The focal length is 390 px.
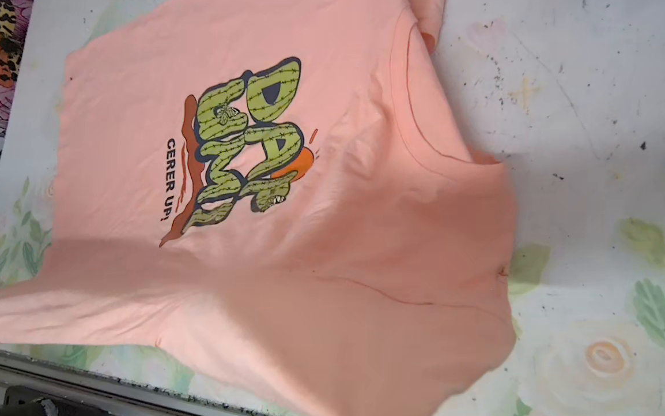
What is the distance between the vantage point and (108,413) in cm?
48.1

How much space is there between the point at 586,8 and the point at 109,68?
0.627 metres

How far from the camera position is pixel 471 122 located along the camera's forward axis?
0.340 meters

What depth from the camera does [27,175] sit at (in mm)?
670

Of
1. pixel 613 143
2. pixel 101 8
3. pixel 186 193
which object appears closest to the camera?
pixel 613 143

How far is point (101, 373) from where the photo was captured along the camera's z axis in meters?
0.498

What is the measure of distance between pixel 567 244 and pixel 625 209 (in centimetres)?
4.6

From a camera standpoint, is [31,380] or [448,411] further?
[31,380]

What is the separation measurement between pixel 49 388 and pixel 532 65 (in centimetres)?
67.9

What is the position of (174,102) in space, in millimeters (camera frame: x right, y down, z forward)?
(-206, -128, 532)

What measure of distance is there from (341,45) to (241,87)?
0.134m

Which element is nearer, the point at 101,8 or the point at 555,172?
the point at 555,172

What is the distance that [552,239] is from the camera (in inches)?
11.46

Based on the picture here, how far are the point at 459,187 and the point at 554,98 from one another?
0.344ft

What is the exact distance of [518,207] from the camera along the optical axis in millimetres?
307

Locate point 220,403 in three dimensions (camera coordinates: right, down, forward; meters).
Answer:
(-0.115, 0.191, 0.403)

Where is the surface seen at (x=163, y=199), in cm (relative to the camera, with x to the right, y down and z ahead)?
(-21.1, -0.8, 50.3)

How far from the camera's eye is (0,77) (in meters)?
0.772

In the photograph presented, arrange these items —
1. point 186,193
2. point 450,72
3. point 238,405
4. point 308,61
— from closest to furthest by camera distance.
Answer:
point 450,72 < point 238,405 < point 308,61 < point 186,193

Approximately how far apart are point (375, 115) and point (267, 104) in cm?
14.7

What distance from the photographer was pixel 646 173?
0.891 feet

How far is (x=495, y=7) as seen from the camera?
353mm
